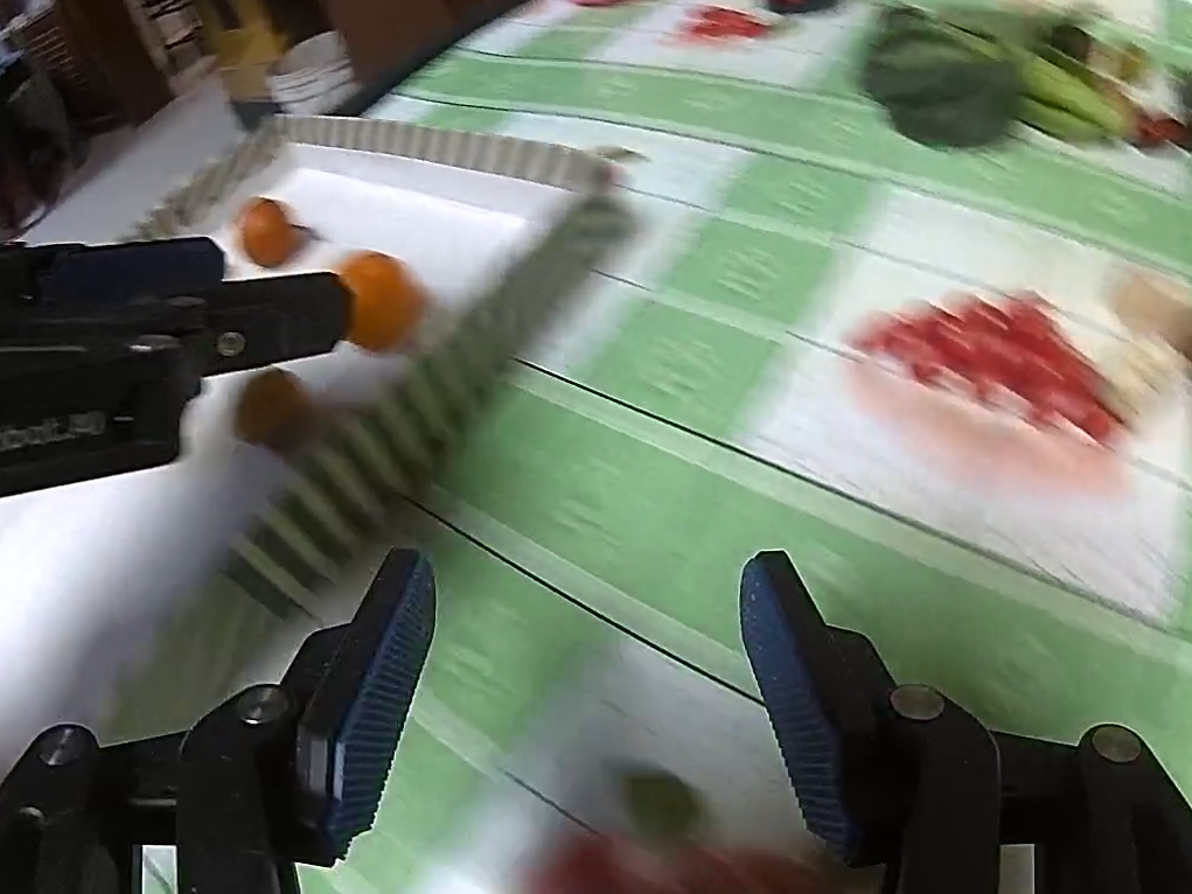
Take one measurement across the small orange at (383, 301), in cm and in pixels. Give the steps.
True size ≈ 3.4 cm
Edge pixels: (376, 252), (391, 348)
Size in the image = sqrt((391 - 376)^2 + (348 - 252)^2) = 97 px
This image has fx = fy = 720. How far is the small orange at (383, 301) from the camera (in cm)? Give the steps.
Depth = focal length * true size / size in the image = 720 * 3.4 / 97 = 25.2 cm
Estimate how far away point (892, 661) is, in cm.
14.9
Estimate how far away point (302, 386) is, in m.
0.231
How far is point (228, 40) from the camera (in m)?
1.920
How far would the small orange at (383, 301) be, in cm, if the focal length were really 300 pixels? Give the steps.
Depth = focal length * true size / size in the image = 300 * 3.4 / 97 = 10.5 cm
